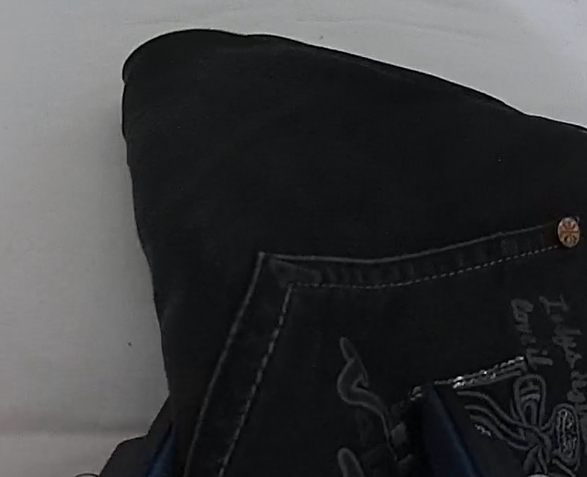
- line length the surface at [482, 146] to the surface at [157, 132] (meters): 0.102
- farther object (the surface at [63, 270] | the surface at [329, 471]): surface at [63, 270]
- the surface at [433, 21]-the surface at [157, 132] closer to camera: surface at [157, 132]
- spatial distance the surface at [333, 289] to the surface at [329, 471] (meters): 0.044
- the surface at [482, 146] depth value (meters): 0.145
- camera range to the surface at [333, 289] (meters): 0.116
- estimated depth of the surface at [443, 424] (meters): 0.095
